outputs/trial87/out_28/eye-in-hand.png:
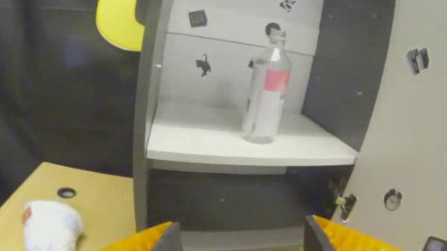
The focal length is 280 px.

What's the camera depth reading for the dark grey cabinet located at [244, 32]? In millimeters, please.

The camera is separated from the dark grey cabinet located at [244, 32] by 595 mm.

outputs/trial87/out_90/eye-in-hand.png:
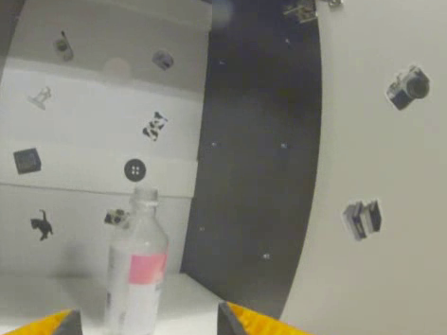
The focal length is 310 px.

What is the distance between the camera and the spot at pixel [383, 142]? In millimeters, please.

The distance from the camera to the spot at pixel [383, 142] is 272 mm.

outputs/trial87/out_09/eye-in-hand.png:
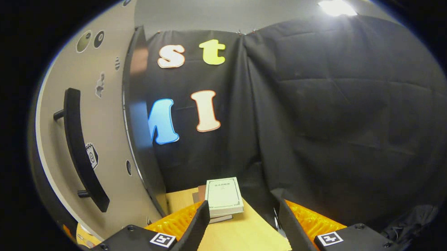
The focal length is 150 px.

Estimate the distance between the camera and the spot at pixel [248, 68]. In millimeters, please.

The distance between the lens and the spot at pixel [248, 68] is 416 mm.

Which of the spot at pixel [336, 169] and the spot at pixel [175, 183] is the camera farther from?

Between the spot at pixel [175, 183] and the spot at pixel [336, 169], the one that lies farther from the camera is the spot at pixel [175, 183].

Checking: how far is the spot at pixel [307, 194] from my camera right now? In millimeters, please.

The distance between the lens and the spot at pixel [307, 194] is 287 mm.

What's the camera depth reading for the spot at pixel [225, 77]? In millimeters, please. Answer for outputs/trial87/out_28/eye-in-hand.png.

The spot at pixel [225, 77] lies at roughly 632 mm from the camera.

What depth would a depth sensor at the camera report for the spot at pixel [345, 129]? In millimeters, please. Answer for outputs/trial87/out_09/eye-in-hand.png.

The camera is separated from the spot at pixel [345, 129] by 223 mm.

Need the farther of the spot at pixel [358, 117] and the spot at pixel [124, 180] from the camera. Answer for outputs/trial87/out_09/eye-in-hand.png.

As for the spot at pixel [358, 117] and the spot at pixel [124, 180], the farther away is the spot at pixel [358, 117].

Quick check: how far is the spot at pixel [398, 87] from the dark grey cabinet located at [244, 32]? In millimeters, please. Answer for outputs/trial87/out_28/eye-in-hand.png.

A string stretched from the spot at pixel [398, 87] to the dark grey cabinet located at [244, 32] would measure 375 mm.

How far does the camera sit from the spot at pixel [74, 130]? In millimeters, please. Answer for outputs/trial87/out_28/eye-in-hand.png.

The z-distance from the camera to the spot at pixel [74, 130] is 774 mm.

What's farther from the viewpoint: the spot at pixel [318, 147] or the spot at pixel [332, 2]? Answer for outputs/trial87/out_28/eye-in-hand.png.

Looking at the spot at pixel [318, 147] and the spot at pixel [332, 2], the one further back is the spot at pixel [332, 2].

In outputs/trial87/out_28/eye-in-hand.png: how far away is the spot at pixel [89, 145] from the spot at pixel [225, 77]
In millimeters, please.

The spot at pixel [89, 145] lies at a distance from the spot at pixel [225, 77] of about 510 mm.

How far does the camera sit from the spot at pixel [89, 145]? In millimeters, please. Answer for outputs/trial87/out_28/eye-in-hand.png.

Measured from the camera, the spot at pixel [89, 145] is 806 mm away.

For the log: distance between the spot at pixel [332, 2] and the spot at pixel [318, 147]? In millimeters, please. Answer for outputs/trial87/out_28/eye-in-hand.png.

The real-world distance between the spot at pixel [332, 2] and the spot at pixel [318, 147] is approximately 391 mm.

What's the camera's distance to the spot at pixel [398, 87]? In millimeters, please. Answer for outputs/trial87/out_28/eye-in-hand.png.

Along the camera's viewing axis, the spot at pixel [398, 87] is 351 mm out.

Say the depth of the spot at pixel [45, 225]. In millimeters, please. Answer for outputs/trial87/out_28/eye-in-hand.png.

As far as I can tell, the spot at pixel [45, 225] is 432 mm from the camera.

